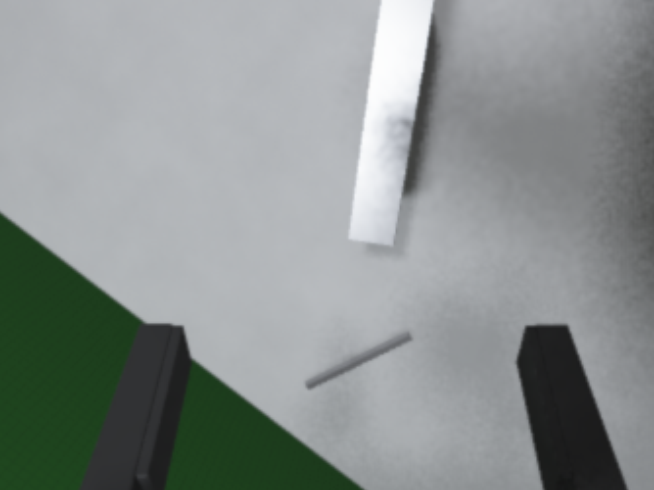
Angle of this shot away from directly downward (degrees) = 20
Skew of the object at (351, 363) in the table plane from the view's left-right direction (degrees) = 31
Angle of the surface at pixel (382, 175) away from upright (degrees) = 90
